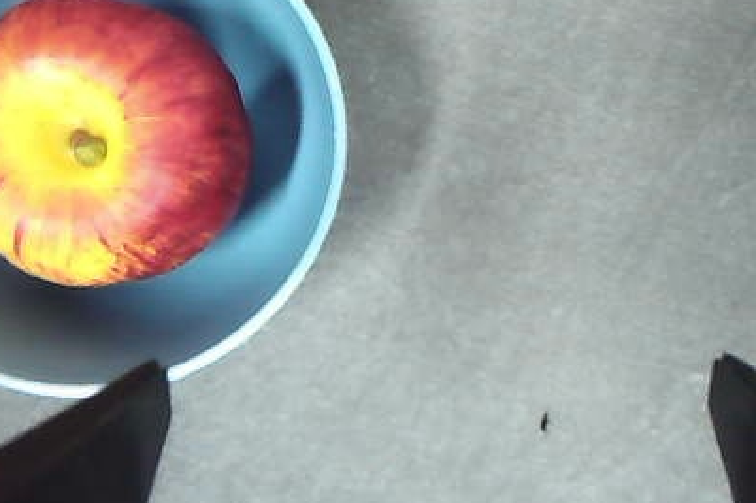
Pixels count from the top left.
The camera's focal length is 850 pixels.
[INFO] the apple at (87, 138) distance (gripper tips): 11.5 centimetres
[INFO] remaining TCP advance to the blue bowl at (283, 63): 12.4 centimetres
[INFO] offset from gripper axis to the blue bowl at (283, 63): 4.4 centimetres to the left, 1.9 centimetres up
